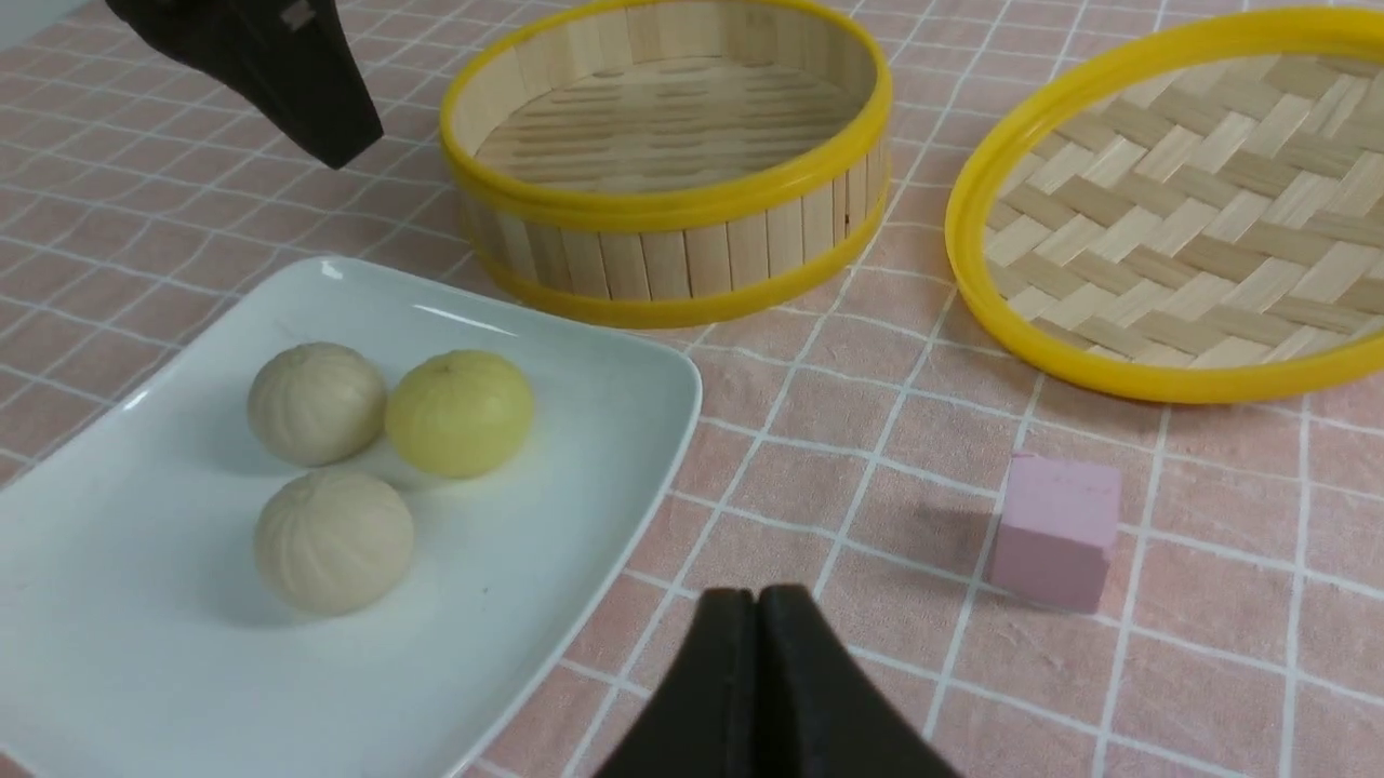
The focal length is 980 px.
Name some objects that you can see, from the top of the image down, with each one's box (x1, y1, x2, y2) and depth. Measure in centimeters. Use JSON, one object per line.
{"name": "round bamboo basket", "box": [441, 0, 892, 328], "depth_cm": 50.2}
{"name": "woven bamboo lid", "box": [985, 55, 1384, 368], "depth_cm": 44.0}
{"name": "woven bamboo lid", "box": [477, 56, 863, 193], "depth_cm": 52.8}
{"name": "white tray", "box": [0, 257, 702, 778], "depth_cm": 34.4}
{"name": "beige ball", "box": [248, 343, 388, 467], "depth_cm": 37.2}
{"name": "yellow-green ball", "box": [385, 350, 535, 479], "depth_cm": 35.8}
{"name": "pink block", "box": [989, 453, 1120, 613], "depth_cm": 30.5}
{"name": "beige ball", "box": [253, 469, 415, 616], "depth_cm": 32.5}

